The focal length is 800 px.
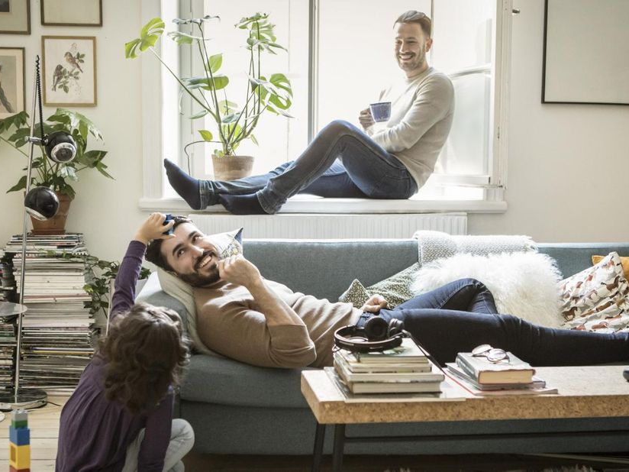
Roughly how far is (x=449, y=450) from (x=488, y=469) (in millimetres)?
192

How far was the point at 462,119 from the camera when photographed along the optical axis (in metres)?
4.08

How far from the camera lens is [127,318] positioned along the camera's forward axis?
1.90 metres

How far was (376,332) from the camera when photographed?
1.94m

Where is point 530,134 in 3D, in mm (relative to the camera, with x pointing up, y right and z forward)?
(513, 1097, 4068)

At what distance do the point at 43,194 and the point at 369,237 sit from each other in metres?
1.54

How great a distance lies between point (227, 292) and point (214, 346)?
0.19 meters

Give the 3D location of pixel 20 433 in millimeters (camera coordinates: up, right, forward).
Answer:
(-388, -579, 1566)

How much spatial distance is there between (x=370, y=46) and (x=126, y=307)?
261 centimetres

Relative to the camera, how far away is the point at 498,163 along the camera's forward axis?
3825 millimetres

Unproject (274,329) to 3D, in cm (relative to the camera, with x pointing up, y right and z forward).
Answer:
(-28, -12, 240)

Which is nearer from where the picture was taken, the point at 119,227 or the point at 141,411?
the point at 141,411

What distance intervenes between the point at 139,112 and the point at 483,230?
5.92 ft

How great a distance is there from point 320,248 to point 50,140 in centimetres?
117

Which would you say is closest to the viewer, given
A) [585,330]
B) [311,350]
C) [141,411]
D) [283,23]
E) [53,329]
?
[141,411]

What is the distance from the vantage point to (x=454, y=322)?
2550 mm

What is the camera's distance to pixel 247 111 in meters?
4.13

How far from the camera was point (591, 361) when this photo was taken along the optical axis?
2.60 metres

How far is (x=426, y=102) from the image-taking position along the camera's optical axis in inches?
148

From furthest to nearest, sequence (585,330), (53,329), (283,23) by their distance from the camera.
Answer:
(283,23)
(53,329)
(585,330)

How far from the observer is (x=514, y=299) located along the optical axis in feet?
9.76

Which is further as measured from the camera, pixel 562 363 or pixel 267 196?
pixel 267 196

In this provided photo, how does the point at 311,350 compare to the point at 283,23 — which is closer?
the point at 311,350
